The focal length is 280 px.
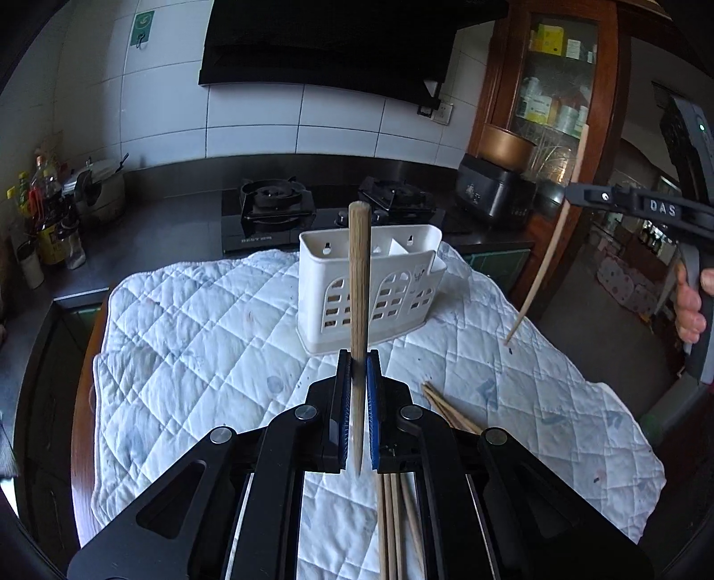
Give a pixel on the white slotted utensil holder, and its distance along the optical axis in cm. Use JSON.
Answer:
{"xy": [402, 295], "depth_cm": 33.9}

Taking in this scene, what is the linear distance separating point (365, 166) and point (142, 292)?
3.008 ft

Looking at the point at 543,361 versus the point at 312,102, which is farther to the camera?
the point at 312,102

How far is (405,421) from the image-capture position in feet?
0.228

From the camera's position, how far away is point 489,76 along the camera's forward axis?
927 mm

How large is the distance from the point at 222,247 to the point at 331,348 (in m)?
0.370

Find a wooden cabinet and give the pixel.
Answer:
[558,89]

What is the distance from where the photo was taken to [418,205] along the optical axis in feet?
2.953

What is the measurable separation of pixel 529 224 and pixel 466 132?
1.806ft

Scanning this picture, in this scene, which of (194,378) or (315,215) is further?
(315,215)

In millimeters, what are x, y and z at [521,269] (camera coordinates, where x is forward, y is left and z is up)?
(1031, -688, 83)

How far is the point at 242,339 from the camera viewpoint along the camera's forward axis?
33.9 cm

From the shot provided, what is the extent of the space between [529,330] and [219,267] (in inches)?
22.88

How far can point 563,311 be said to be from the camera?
81.41 inches

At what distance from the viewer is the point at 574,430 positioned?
10.82 inches

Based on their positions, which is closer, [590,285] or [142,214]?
[142,214]

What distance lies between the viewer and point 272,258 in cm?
48.8

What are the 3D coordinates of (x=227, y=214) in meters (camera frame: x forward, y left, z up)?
(0.667, 0.360, 0.201)

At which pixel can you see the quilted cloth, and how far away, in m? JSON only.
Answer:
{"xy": [201, 330], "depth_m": 0.333}

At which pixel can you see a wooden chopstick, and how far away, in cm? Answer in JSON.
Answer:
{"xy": [359, 277], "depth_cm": 9.6}

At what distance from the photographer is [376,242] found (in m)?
0.349
